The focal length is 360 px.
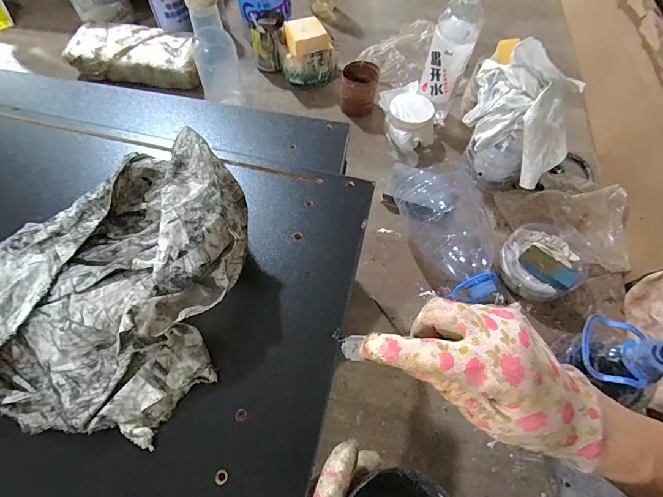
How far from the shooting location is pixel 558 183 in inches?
22.40

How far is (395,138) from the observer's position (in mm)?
598

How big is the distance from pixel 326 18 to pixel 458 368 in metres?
0.858

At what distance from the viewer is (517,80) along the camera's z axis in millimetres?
496

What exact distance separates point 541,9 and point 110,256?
104.5cm

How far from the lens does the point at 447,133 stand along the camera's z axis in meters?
0.664

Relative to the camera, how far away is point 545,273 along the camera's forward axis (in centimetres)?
46.9

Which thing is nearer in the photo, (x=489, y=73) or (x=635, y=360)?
(x=635, y=360)

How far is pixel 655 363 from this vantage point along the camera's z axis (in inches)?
12.94

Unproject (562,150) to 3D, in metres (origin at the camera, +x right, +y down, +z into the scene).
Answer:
(0.330, -0.141, 0.519)

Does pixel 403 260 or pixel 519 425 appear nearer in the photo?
pixel 519 425

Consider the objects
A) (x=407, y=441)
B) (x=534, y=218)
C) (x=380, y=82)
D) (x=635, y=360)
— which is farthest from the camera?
(x=380, y=82)

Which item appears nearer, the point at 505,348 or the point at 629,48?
the point at 505,348

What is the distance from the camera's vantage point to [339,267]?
269 millimetres

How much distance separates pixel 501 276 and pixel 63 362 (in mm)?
500

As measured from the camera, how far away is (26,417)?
0.680 feet

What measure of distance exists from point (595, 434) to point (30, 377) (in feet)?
1.081

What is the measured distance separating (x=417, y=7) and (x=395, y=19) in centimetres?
7.7

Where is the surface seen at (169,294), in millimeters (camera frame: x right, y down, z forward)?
(-96, 27, 215)

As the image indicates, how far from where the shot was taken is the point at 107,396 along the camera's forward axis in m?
0.208

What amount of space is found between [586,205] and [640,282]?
0.438 feet

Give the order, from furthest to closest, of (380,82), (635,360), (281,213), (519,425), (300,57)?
(380,82) → (300,57) → (635,360) → (281,213) → (519,425)

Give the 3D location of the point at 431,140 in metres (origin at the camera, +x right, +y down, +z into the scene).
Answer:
(0.170, -0.184, 0.616)
